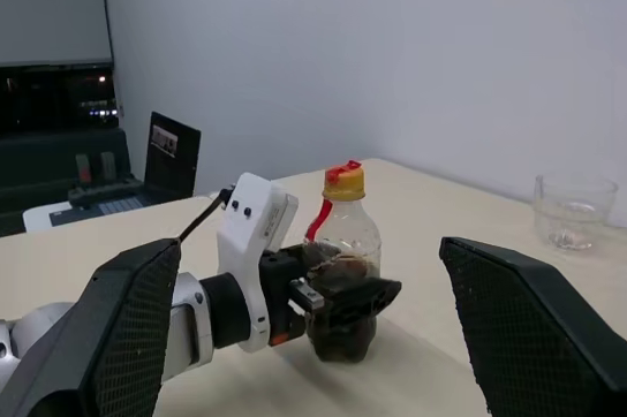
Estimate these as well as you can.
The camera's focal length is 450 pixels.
**What gripper opening do I need for the yellow cap @ [344, 180]?**
2.8 cm

**Depth reading at the bottle @ [344, 237]?**
33.4 cm

**Give me the depth of the red strip @ [325, 209].**
34.4 cm

**Work out how far the yellow cap @ [344, 180] is from the camera's viewpoint.**
33.2 cm

